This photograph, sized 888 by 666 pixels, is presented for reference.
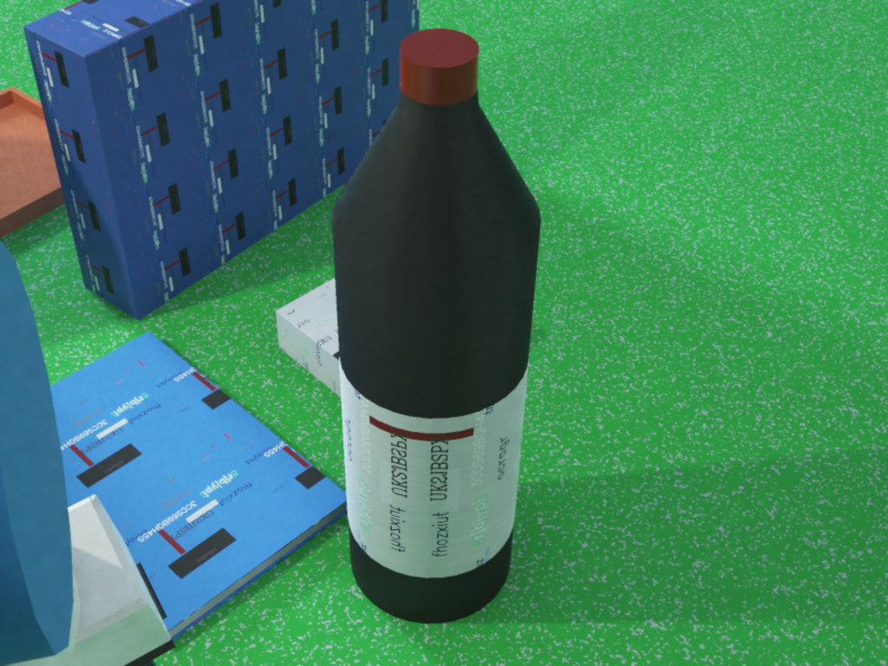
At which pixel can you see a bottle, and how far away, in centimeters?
(434,341), 49.5 centimeters

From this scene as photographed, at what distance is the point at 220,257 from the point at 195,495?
21.8 centimetres

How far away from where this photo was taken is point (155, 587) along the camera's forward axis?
0.630 meters

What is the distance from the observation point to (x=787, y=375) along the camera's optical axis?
0.773 metres

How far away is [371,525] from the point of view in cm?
59.3

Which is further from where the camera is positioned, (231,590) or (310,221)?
(310,221)

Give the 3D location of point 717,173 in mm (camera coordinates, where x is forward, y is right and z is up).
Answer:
(941, 214, 124)

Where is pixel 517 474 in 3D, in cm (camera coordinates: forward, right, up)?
(59.9, 3.6, -7.1)

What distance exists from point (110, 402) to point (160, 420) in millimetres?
36

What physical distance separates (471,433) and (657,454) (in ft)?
0.720

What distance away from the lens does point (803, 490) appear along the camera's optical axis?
2.304ft

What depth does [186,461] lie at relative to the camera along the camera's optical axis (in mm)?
695

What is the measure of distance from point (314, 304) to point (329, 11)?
0.207 metres

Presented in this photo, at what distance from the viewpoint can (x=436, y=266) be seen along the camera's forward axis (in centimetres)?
47.2

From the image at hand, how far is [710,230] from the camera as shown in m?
0.887

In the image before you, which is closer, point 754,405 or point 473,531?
point 473,531

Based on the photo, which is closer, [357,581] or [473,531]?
[473,531]

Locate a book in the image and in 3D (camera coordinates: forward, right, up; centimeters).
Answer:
(186, 477), at (68.7, -14.7, -8.2)

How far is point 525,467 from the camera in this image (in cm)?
71.1
